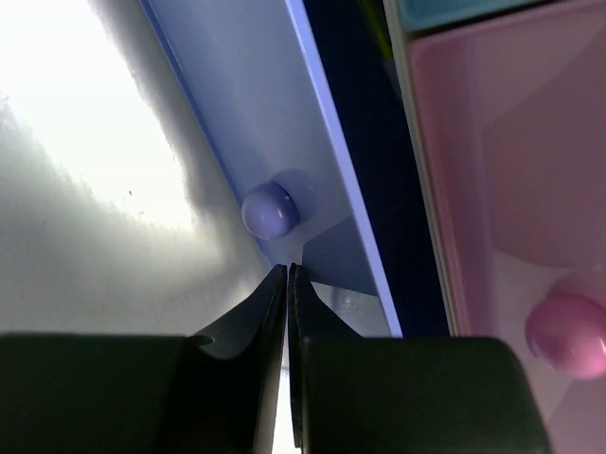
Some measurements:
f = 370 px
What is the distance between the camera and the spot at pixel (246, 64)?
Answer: approximately 102 millimetres
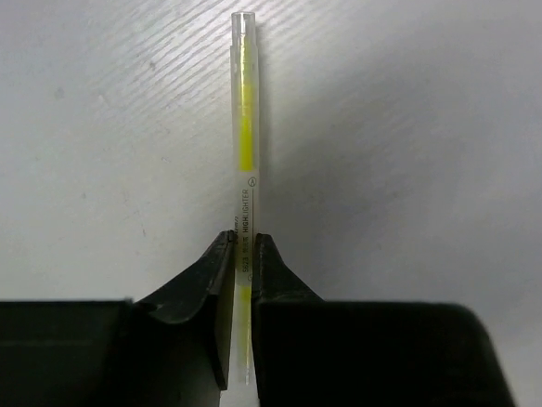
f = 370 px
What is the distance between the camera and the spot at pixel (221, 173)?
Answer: approximately 152 millimetres
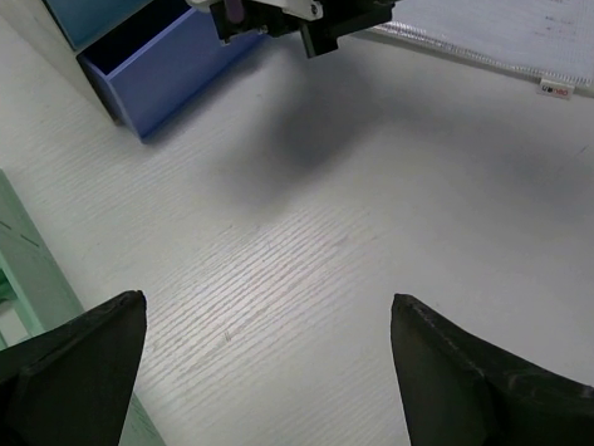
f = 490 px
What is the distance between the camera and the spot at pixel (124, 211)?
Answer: approximately 355 millimetres
